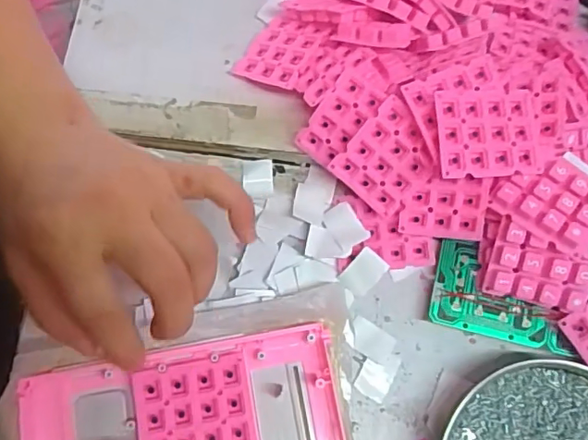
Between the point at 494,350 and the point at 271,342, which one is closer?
the point at 271,342

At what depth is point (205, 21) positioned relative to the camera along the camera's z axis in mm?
381

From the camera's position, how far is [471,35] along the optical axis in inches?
13.28

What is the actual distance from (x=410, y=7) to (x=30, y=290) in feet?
0.896

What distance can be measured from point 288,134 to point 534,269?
0.173m

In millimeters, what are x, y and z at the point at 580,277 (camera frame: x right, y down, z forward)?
(165, 33, 306)

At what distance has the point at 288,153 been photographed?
0.352 m

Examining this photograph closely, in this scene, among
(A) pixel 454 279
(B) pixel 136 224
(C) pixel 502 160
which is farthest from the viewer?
(A) pixel 454 279

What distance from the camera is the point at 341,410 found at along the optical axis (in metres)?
0.291

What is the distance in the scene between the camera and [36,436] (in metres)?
0.275

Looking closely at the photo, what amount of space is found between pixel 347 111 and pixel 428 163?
0.194 feet

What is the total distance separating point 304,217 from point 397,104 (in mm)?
91

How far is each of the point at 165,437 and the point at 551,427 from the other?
222 millimetres

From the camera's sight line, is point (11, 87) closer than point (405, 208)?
Yes

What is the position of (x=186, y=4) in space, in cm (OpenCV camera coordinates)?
(-7.8, -15.6, 38.5)

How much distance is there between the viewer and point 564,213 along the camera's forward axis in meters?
0.303

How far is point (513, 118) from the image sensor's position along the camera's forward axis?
1.008ft

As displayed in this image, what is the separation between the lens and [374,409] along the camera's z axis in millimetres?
322

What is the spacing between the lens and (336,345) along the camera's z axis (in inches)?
11.92

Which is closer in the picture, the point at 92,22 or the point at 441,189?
the point at 441,189

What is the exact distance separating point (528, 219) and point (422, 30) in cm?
13.7

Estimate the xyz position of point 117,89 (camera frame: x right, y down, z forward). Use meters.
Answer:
(-0.118, -0.087, 0.355)

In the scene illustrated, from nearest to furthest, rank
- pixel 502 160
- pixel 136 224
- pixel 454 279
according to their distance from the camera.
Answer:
pixel 136 224, pixel 502 160, pixel 454 279
